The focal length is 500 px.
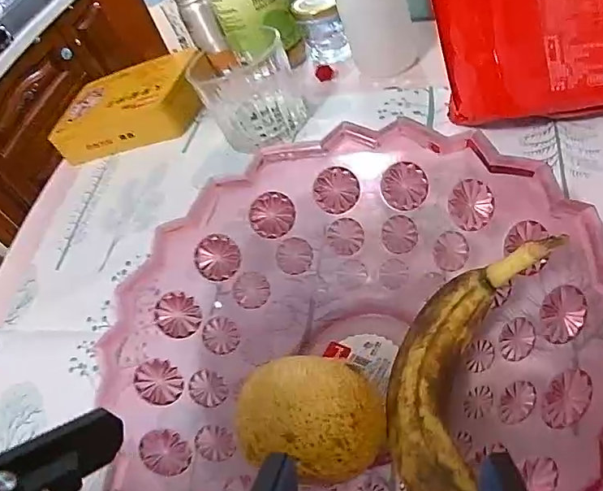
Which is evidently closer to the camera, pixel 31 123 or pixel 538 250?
pixel 538 250

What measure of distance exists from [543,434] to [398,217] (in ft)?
0.51

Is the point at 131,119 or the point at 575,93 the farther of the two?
the point at 131,119

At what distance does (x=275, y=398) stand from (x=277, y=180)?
0.15m

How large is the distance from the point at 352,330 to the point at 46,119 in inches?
54.67

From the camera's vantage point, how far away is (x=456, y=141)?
26.8cm

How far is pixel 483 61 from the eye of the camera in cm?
31.7

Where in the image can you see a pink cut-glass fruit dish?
(240,262)

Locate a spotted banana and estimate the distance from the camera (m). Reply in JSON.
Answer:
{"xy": [433, 393], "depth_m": 0.219}

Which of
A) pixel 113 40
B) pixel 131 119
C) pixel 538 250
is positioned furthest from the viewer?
pixel 113 40

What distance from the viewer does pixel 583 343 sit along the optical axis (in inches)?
7.55

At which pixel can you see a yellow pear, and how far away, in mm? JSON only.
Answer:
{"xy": [312, 417], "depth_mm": 203}

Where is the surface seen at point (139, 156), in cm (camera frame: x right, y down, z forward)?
(-17.3, -9.8, 50.7)

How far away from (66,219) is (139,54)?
288mm

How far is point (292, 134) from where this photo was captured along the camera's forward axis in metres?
0.43

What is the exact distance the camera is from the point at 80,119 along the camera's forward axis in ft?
1.71

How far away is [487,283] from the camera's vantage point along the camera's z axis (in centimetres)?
23.8

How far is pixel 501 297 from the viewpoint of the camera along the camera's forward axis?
0.24 metres

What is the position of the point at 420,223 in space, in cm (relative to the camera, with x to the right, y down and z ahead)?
(7.0, -1.4, 28.9)

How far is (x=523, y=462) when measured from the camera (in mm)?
181
